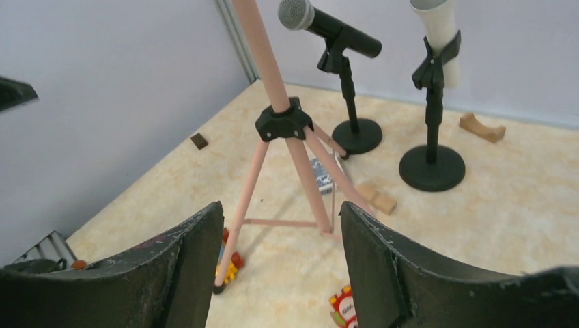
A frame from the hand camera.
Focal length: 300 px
(1) Camera-to-spot at 302,55 range? I need it in mm.
Solution: Roughly 828 mm
(2) Guess how far the spot at 166,145 is from the lens. I need it in mm.
Solution: Roughly 880 mm
(3) From the camera, how far is the spot at 86,291? I need it in mm.
Solution: Roughly 47 mm
(4) What's the distance to the spot at 377,303 from the camera position? I need it in mm.
Solution: Roughly 90 mm
